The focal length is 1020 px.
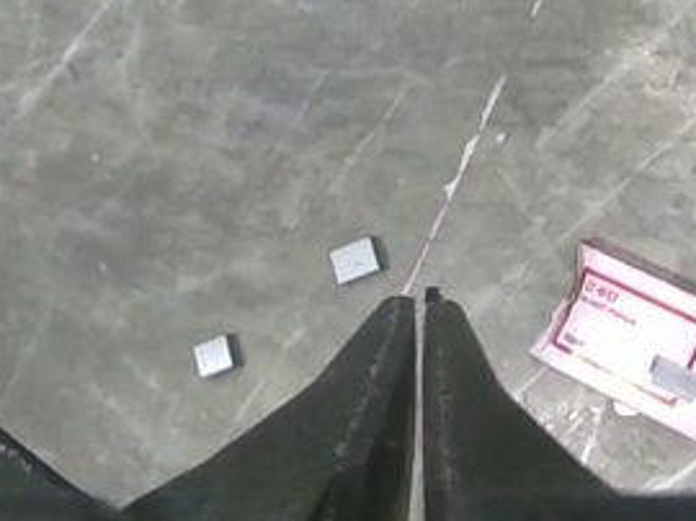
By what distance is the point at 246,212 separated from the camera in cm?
38.3

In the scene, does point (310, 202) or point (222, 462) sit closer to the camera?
point (222, 462)

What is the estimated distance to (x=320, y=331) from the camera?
364 mm

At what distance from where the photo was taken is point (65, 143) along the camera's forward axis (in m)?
0.428

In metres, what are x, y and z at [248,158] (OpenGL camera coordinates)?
(-0.036, 0.039, -0.384)

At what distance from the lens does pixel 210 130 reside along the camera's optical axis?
1.289 feet

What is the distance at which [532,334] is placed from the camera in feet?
1.070

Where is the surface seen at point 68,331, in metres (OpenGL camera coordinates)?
(-0.111, -0.028, -0.421)

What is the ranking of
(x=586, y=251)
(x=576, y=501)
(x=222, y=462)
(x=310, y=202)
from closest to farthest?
(x=576, y=501) → (x=222, y=462) → (x=586, y=251) → (x=310, y=202)

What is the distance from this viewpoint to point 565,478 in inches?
3.27

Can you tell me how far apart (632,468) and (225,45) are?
0.215 meters

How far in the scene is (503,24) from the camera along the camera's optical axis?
33.6 centimetres

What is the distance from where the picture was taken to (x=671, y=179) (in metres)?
0.307

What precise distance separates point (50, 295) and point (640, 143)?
247 millimetres

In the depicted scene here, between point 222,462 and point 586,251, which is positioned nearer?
point 222,462

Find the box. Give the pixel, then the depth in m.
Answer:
[661,349], 0.294 m

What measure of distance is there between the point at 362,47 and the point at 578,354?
13.6 cm

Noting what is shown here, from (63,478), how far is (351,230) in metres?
0.159
